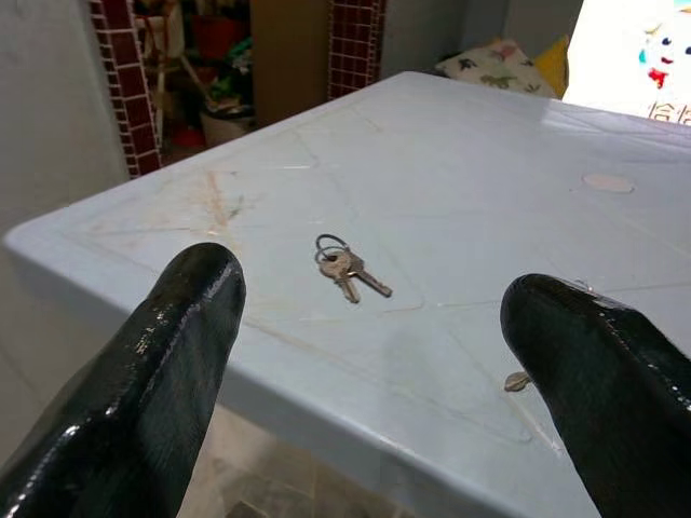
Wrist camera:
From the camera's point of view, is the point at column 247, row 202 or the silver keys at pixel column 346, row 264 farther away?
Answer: The point at column 247, row 202, it's more distant.
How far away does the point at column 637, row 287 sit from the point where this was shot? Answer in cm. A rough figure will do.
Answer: Roughly 31 centimeters.
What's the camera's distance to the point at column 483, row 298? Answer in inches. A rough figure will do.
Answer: About 11 inches from the camera.
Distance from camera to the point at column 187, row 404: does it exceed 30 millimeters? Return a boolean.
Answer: True
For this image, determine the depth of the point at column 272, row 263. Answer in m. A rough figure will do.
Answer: It's about 0.31 meters away.
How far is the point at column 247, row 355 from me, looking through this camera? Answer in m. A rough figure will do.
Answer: 0.24 meters from the camera.
